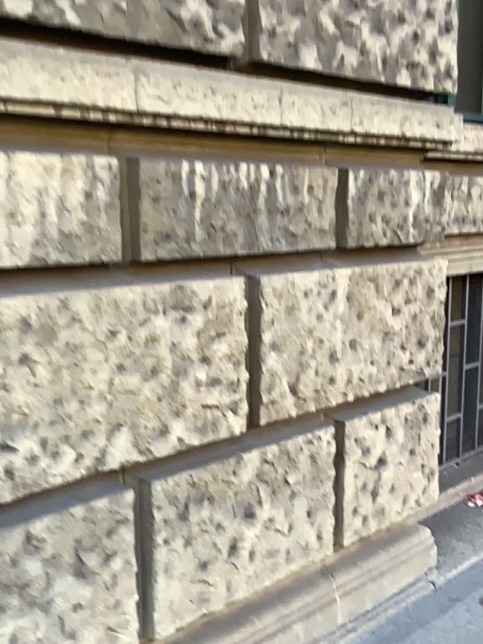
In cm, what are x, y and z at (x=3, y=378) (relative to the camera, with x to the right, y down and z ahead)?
(-51, 12, 207)

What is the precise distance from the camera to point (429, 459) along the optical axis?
3.48 m

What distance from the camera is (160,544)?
2515 millimetres

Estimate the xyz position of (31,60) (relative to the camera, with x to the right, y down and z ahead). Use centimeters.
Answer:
(-44, -54, 205)

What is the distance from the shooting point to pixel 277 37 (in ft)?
8.86

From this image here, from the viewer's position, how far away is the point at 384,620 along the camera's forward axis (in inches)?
128

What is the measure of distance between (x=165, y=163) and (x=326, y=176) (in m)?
0.70

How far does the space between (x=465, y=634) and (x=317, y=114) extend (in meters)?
1.81

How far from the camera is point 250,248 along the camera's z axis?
2.71 m

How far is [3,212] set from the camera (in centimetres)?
206

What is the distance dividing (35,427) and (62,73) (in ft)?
2.55

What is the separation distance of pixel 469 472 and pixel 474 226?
1325mm

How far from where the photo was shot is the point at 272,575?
292 centimetres

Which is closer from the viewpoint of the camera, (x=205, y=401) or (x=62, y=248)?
(x=62, y=248)

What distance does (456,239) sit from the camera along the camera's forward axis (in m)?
3.85

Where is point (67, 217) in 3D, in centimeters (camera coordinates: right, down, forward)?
(-39, -23, 219)

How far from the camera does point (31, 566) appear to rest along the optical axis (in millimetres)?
2181

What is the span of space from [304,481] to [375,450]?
0.40 metres

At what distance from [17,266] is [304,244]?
3.41 ft
